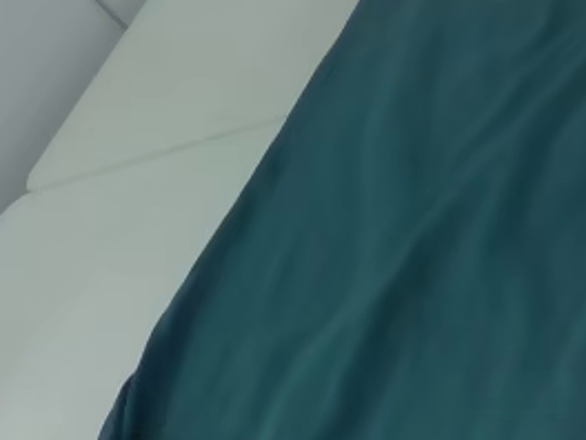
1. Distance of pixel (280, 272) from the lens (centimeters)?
It's about 61.6 centimeters away.
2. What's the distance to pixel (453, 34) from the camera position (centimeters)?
Approximately 65.0 centimeters.
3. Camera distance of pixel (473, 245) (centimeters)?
51.8 centimeters.
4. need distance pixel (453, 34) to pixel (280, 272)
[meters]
Somewhere around 0.143 meters.
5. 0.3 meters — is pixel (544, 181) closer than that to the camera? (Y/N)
N
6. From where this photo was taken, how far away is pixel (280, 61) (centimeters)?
That's 80.6 centimeters.
